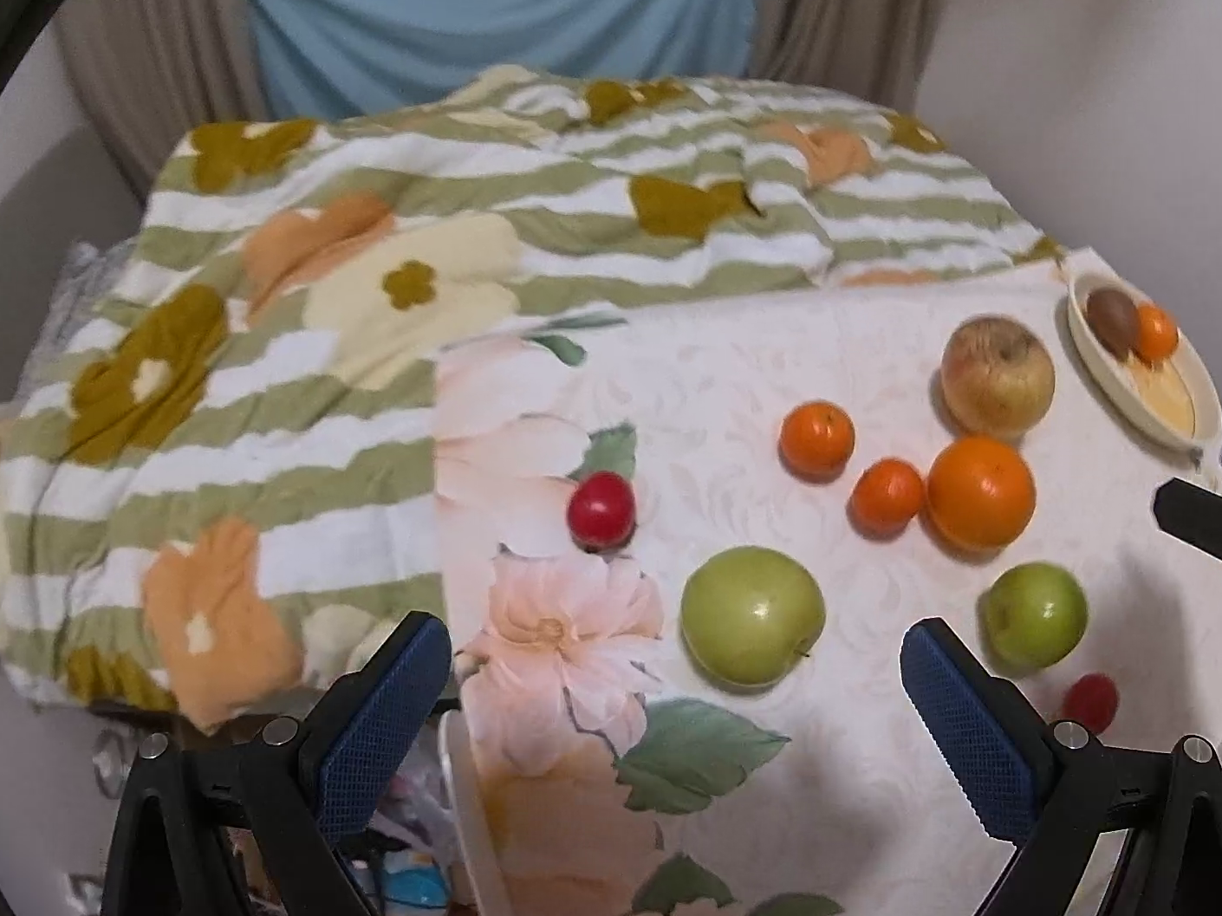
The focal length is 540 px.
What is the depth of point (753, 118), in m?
0.844
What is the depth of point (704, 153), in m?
0.770
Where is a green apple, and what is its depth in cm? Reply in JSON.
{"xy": [754, 613], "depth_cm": 18.2}
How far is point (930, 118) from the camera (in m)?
1.101
